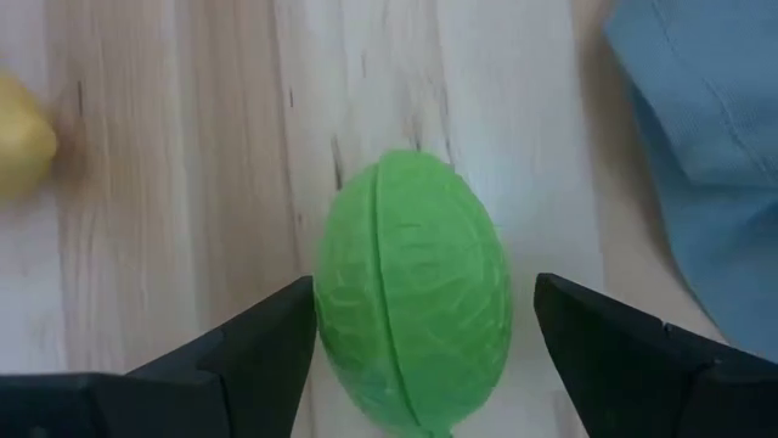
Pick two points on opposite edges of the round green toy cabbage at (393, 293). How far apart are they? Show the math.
True size ~ 4.7 cm
Endpoints: (314, 293), (509, 293)
Size in the image = 509 - 314 = 195 px
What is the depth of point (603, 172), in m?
0.126
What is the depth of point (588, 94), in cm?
12.8
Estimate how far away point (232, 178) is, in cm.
12.8
